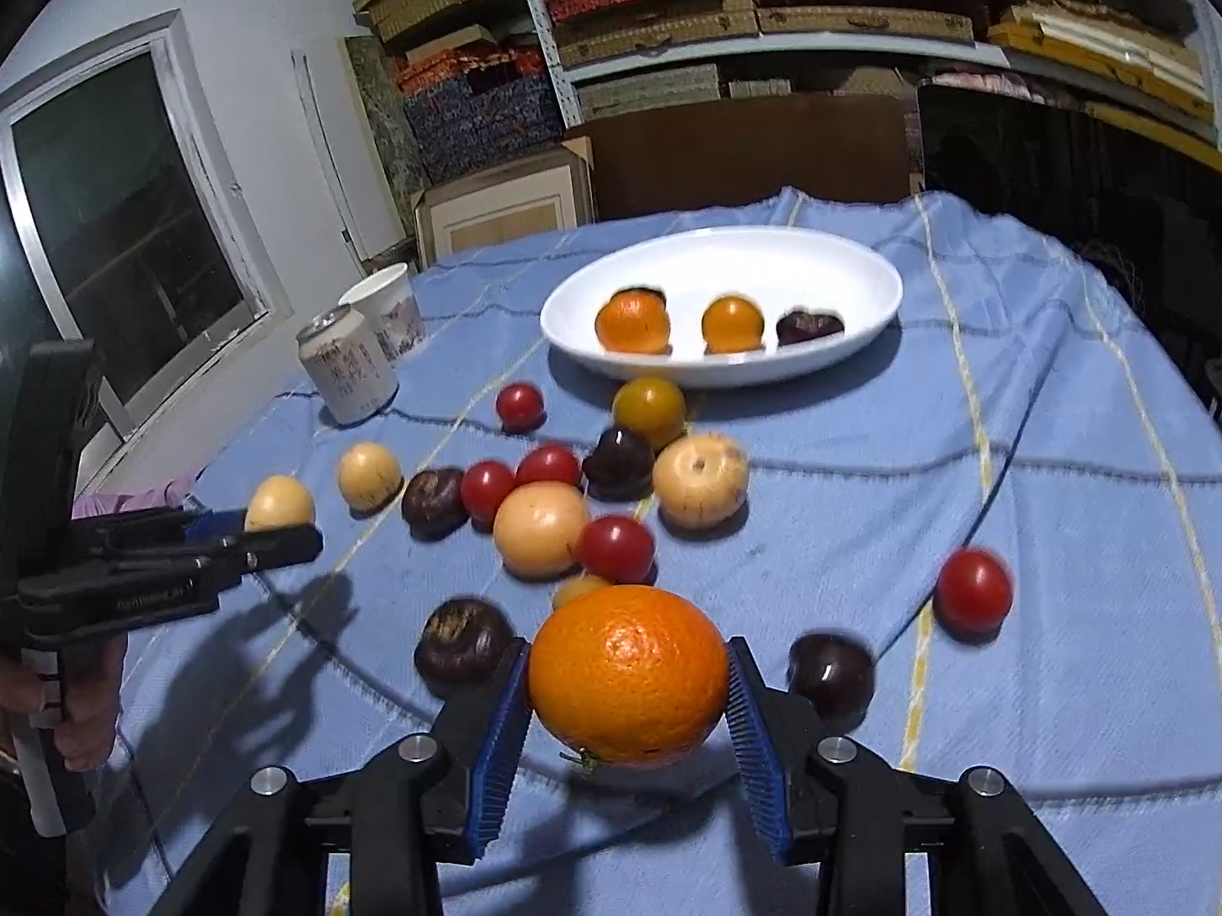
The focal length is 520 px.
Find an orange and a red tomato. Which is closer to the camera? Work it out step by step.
Orange: pixel (628, 669), depth ≈ 9.5 cm
Red tomato: pixel (615, 548), depth ≈ 19.7 cm
Compare the depths: 9.5 < 19.7
Answer: orange
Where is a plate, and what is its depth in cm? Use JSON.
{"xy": [778, 267], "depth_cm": 38.5}
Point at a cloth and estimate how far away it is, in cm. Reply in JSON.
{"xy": [1016, 418], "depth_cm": 20.0}
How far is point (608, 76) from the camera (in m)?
1.010
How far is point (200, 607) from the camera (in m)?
0.128
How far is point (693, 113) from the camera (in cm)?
99.6
